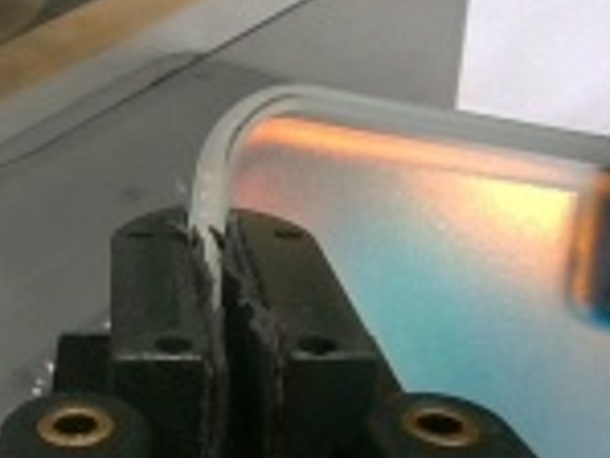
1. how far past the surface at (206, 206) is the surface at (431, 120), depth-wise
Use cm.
about 2.5 cm
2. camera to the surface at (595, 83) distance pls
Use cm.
about 42.2 cm
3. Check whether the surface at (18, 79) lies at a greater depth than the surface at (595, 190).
yes
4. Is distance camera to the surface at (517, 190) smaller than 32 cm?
yes
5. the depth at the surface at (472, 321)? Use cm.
about 13.1 cm
